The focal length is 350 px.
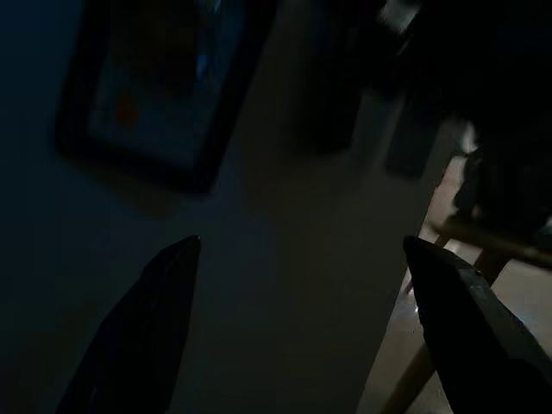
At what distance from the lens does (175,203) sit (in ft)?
0.663

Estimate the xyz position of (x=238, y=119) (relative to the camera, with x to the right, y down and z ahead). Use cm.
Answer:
(-2.2, -5.3, 21.0)

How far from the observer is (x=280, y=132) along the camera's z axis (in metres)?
0.236

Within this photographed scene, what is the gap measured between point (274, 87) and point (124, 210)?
0.386 feet

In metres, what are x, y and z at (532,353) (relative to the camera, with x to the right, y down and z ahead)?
(0.047, 0.027, 0.062)

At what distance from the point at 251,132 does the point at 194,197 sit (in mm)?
55

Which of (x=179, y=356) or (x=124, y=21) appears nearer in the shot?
(x=179, y=356)

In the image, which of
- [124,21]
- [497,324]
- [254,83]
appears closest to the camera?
[497,324]

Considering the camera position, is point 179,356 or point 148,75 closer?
point 179,356

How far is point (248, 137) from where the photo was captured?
22.0 centimetres

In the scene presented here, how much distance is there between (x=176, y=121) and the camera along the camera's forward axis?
0.185m

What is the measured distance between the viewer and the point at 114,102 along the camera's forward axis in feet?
0.531

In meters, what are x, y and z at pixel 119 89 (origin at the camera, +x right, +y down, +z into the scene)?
(-0.073, -0.055, 0.161)

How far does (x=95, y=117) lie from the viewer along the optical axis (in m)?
0.159

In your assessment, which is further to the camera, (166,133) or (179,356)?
(166,133)

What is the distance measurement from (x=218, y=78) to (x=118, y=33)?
55mm

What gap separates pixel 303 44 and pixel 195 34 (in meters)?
0.078

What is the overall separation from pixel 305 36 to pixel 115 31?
4.66 inches

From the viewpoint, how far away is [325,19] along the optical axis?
0.736ft

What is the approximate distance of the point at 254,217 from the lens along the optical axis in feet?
0.816

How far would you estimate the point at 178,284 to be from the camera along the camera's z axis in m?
0.087

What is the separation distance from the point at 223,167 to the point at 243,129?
27mm

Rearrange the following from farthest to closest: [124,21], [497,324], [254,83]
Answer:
[254,83]
[124,21]
[497,324]
